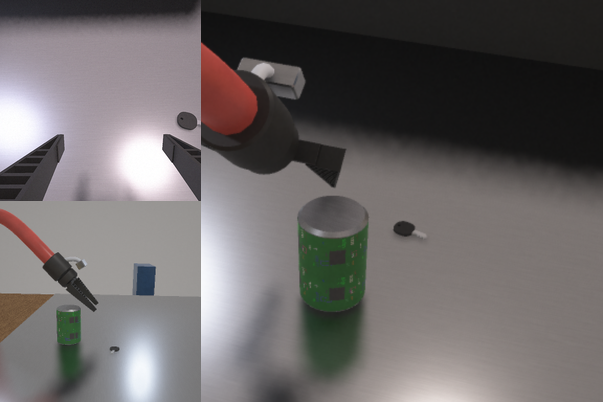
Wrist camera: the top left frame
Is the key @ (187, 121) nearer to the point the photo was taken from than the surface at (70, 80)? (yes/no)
Yes
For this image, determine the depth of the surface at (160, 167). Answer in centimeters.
Depth: 20.8 centimeters.
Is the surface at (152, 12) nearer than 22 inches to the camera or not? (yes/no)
Yes
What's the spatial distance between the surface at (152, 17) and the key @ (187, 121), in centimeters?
Roughly 27.7 centimeters in a straight line.
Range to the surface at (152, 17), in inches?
That's 15.4 inches.
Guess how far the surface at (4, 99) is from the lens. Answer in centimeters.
The surface at (4, 99) sits about 26.7 centimeters away.
